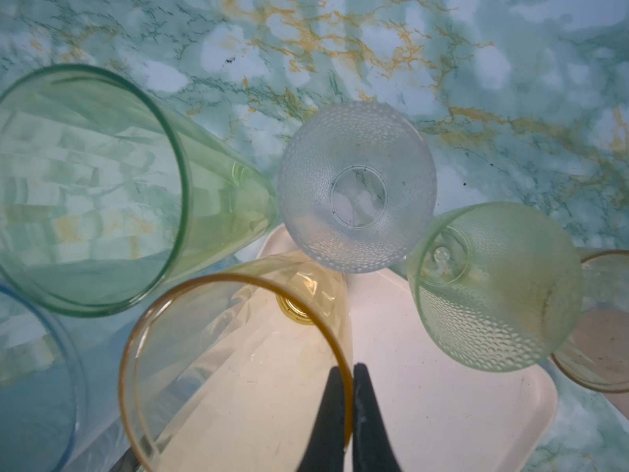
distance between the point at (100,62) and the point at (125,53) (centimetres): 2.4
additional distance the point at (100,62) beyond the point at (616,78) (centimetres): 6.1
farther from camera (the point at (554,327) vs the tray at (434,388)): tray at (434,388)
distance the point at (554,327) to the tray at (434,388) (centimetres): 13.6
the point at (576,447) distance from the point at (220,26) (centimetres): 45.6
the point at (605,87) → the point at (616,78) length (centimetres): 1.0
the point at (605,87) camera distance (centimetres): 18.7
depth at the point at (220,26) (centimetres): 22.8
